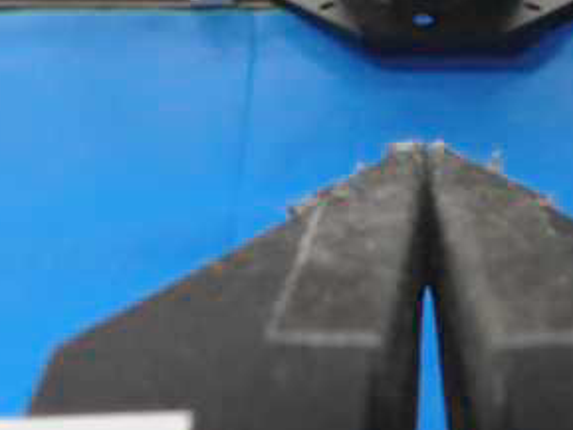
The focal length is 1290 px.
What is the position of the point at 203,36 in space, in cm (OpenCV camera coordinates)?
(-5.0, -10.8, 78.2)

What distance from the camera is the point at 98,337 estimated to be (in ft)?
0.302

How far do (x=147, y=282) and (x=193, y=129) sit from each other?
593 mm

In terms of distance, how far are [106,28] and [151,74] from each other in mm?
64

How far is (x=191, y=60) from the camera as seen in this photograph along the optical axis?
29.86 inches

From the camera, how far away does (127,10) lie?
2.659 ft

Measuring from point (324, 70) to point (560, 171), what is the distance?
0.528 ft

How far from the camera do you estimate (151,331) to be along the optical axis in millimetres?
93

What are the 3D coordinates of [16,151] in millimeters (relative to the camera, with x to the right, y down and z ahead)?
(-139, -33, 681)

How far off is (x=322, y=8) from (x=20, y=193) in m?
0.219

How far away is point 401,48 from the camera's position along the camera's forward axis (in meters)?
0.733

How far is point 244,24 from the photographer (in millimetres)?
792

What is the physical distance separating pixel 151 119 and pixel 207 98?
0.117 feet

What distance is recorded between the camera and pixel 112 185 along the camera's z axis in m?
0.653

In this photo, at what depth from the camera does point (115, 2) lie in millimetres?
822

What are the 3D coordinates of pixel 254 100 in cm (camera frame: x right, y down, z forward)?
(-1.7, -6.3, 71.2)

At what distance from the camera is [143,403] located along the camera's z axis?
0.082 m

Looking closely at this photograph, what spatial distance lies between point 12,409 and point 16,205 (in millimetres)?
570
